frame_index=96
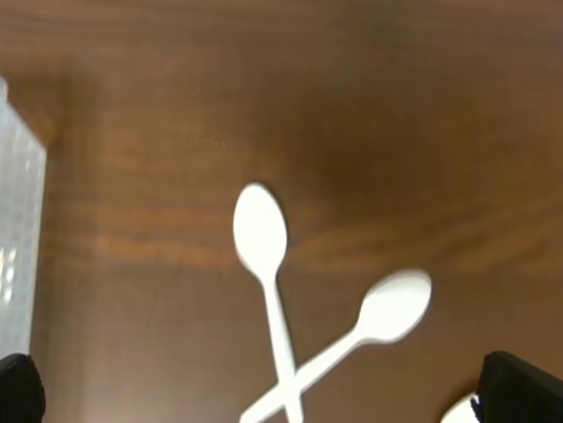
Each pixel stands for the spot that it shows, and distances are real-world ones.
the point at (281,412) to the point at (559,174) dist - 0.282 metres
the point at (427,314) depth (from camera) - 0.344 metres
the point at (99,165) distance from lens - 0.357 metres
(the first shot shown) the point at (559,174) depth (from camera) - 0.379 metres
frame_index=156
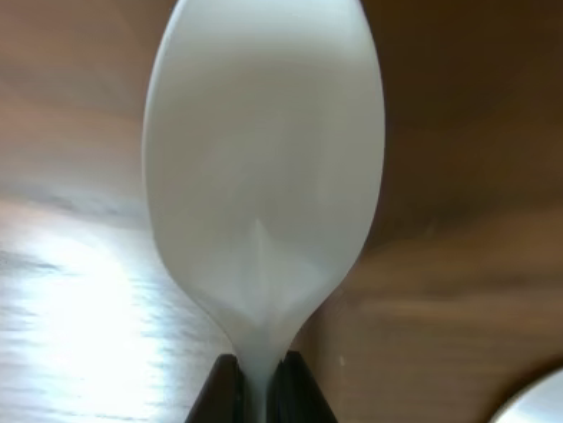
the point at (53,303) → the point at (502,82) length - 0.137 metres
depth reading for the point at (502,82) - 0.125 metres
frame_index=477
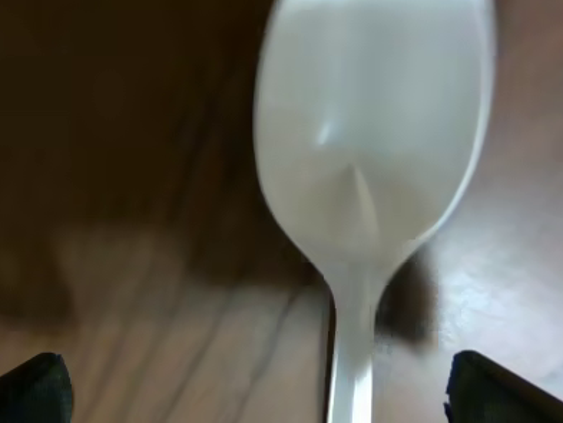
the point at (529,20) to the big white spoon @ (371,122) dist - 0.033 metres
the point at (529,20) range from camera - 0.082 metres
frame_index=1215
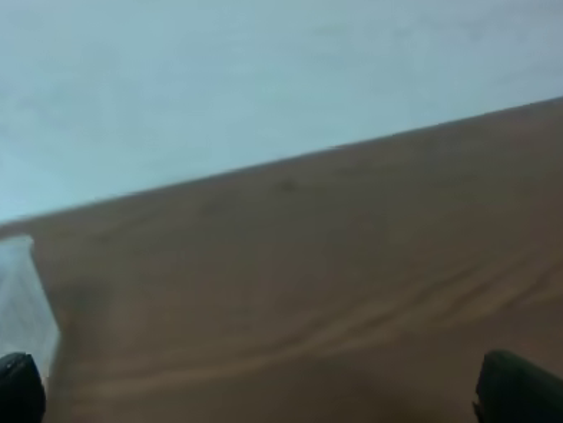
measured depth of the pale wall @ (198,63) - 0.555 metres
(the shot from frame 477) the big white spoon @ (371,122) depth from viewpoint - 0.078 metres
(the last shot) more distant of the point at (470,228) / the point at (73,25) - the point at (73,25)
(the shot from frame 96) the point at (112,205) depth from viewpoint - 0.349 metres
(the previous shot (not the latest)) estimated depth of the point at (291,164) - 0.080 metres
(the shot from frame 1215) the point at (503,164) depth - 0.529 metres
